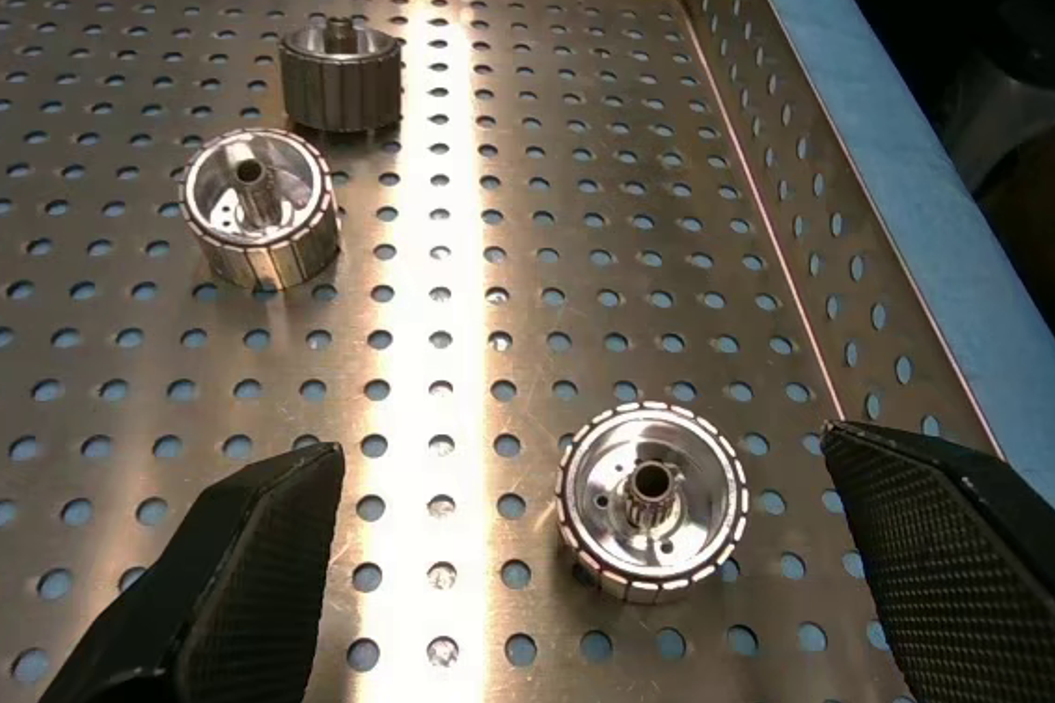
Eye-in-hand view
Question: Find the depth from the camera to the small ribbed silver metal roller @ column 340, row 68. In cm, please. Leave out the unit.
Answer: 22.3

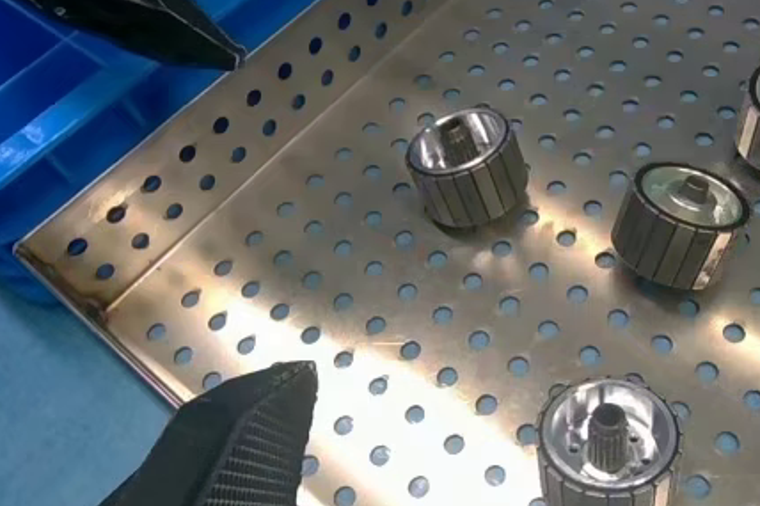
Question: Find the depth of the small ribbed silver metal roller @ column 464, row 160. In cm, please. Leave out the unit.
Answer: 23.3

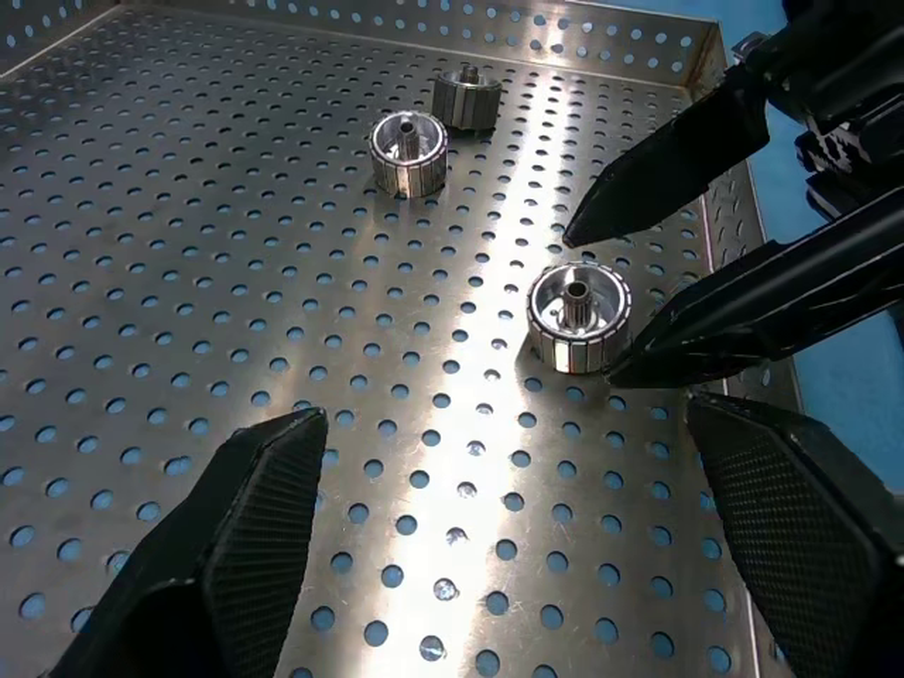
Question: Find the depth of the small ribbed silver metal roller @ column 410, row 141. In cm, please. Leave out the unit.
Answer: 25.8

